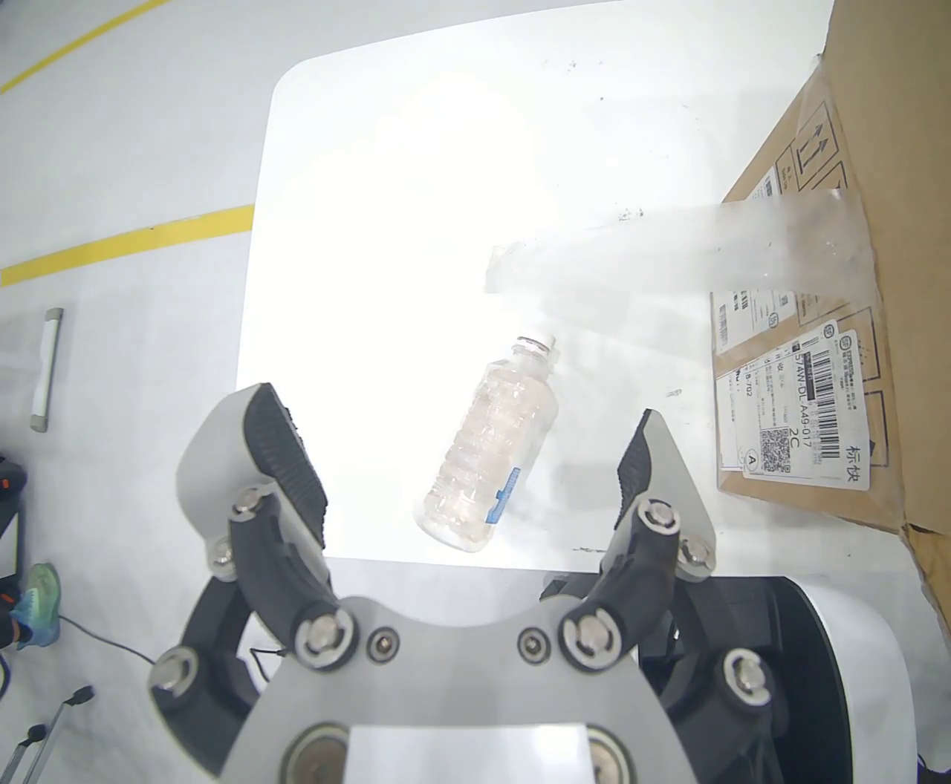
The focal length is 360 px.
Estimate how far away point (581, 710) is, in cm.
5.1
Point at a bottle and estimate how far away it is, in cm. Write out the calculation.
Location: (496, 445)
Opposite edges: (449, 544), (547, 335)
Span in the image = √((547 − 449)² + (544 − 335)²) = 231 px
Physical span ≈ 17.1 cm
Depth = focal length × physical span ÷ span in the image = 360 × 17.1 ÷ 231 = 26.6 cm
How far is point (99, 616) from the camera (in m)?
1.051
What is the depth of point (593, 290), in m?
0.323
